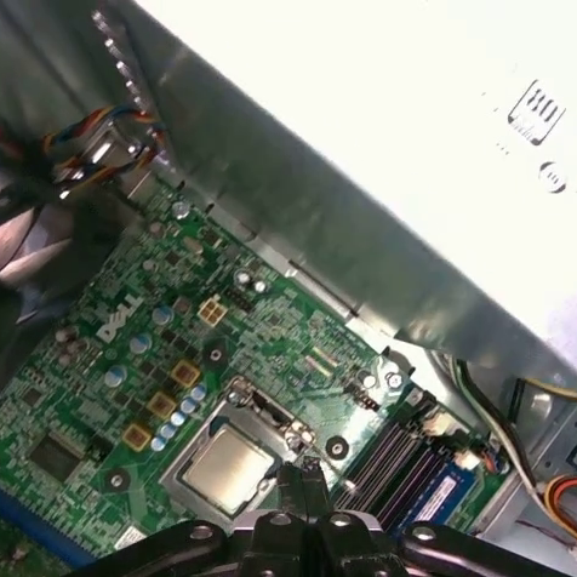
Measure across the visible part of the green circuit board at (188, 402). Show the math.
Actual size ≈ 16.0 cm
Opposite edges: (74, 539), (291, 280)
Size in the image = sqrt((291 - 74)^2 + (539 - 280)^2) = 338 px
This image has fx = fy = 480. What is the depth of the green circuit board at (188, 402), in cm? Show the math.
Depth = focal length * actual size / size in the image = 480 * 16.0 / 338 = 22.7 cm
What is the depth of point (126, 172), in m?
0.197
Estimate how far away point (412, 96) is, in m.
0.091
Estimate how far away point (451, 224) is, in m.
0.092
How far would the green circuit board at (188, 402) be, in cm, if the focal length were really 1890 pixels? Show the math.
Depth = focal length * actual size / size in the image = 1890 * 16.0 / 338 = 89.5 cm
